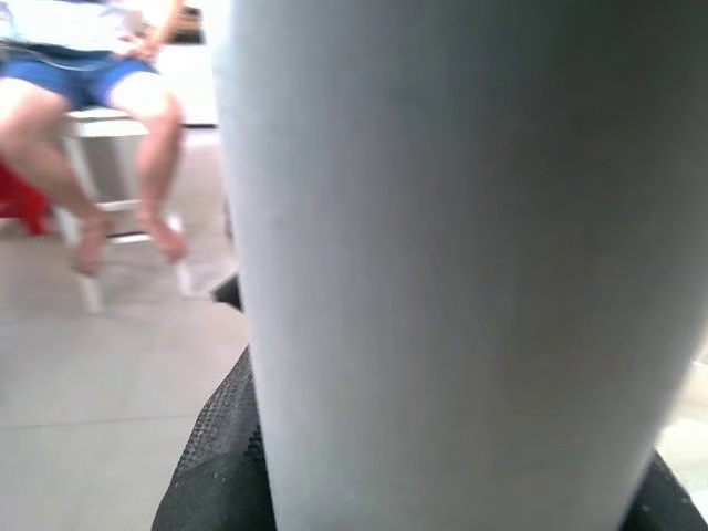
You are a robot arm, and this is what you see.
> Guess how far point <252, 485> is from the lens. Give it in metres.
Point <252, 485> sits about 0.062 meters away.
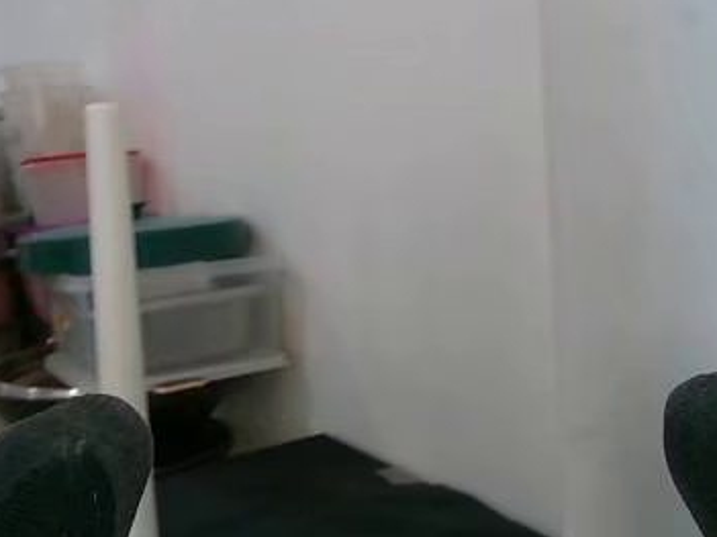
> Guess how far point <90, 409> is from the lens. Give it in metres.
Point <90, 409> sits about 0.093 meters away.
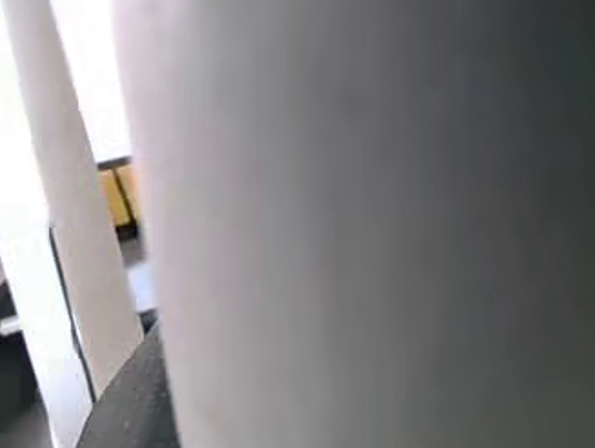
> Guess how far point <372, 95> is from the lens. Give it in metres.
Point <372, 95> sits about 0.047 meters away.
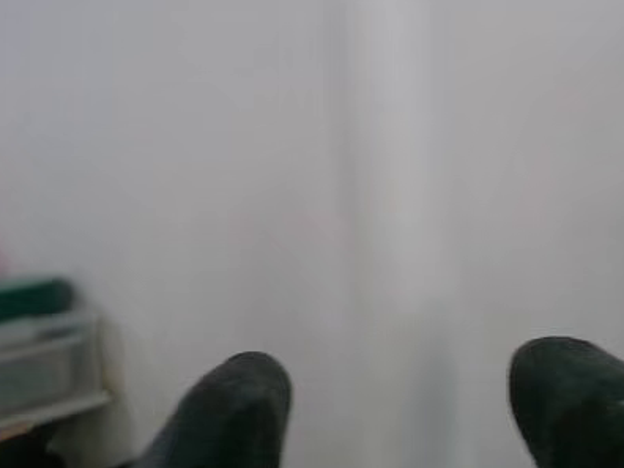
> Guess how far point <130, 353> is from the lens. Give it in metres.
Point <130, 353> sits about 1.006 meters away.
